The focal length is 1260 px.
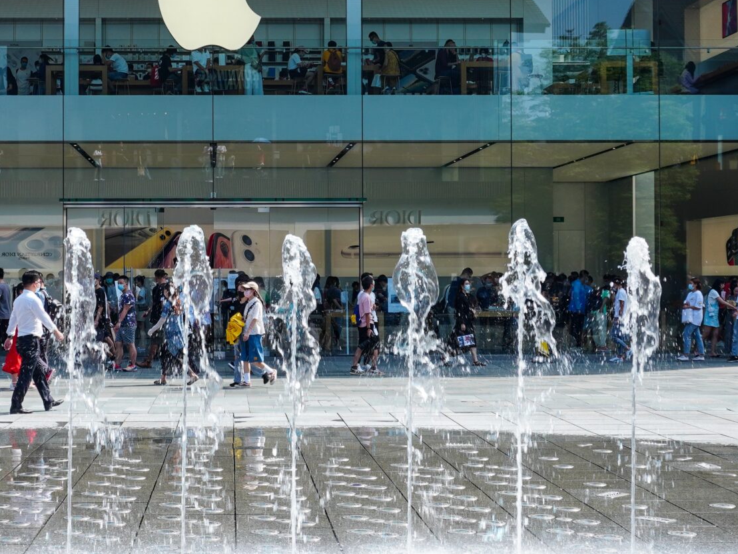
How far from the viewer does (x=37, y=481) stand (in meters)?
10.1

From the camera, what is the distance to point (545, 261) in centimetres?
2370

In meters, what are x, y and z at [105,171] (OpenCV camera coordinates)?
(-4.90, -1.96, 22.99)

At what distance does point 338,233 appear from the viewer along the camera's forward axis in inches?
923

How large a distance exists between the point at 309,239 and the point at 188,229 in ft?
7.40

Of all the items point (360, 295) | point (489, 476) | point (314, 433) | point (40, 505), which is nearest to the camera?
point (40, 505)

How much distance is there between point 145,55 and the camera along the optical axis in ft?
74.8

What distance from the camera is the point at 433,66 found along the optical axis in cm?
2336

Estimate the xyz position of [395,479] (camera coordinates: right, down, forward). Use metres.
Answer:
(0.20, 1.63, 10.45)

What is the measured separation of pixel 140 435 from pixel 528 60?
13.0m

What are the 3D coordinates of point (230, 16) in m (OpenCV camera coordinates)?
(-2.58, -4.86, 23.09)

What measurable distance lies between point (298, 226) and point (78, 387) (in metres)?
6.63

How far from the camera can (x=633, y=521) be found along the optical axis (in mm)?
8798

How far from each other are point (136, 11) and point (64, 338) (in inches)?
314

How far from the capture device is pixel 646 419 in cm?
1472

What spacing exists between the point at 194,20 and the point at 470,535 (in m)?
16.6

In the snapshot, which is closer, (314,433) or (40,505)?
(40,505)

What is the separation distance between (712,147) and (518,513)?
651 inches

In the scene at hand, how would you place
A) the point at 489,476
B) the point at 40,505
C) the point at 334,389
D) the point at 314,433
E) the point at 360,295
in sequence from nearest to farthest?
the point at 40,505 → the point at 489,476 → the point at 314,433 → the point at 334,389 → the point at 360,295

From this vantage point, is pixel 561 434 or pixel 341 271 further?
pixel 341 271

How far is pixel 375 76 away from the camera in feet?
76.1

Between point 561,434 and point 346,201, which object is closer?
point 561,434

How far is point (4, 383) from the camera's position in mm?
18519
